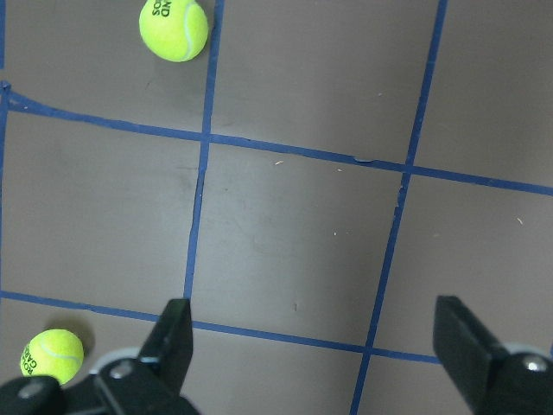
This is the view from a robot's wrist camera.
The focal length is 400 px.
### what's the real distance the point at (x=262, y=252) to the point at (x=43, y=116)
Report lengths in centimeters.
29.9

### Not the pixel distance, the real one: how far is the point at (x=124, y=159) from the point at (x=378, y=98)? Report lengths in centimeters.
30.1

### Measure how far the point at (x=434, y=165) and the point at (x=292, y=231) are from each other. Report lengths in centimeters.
18.4

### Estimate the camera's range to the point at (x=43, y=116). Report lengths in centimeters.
46.5

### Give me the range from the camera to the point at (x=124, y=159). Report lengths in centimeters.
47.4

